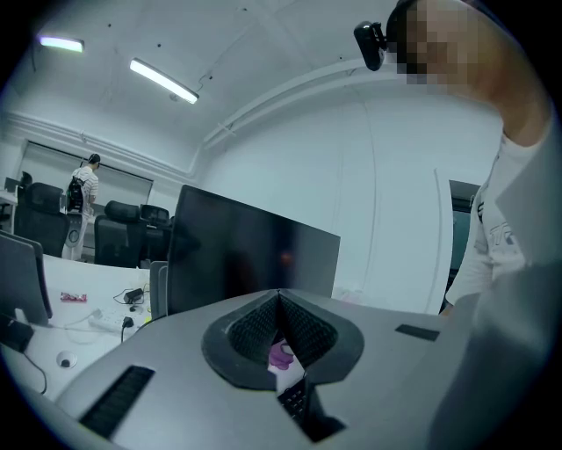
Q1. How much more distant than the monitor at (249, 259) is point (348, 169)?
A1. ~0.83 meters.

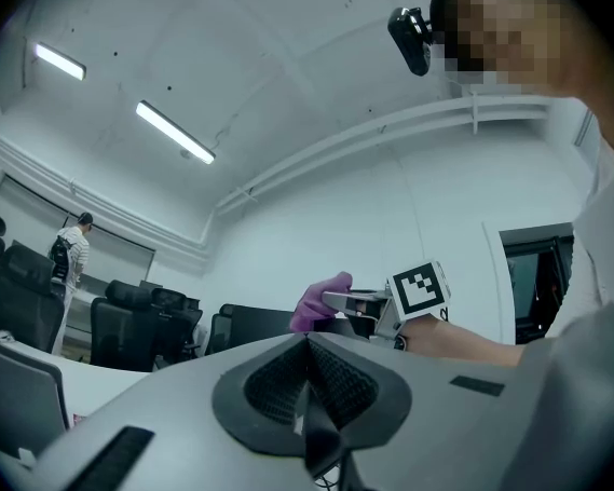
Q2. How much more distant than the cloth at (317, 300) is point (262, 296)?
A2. ~1.67 meters.

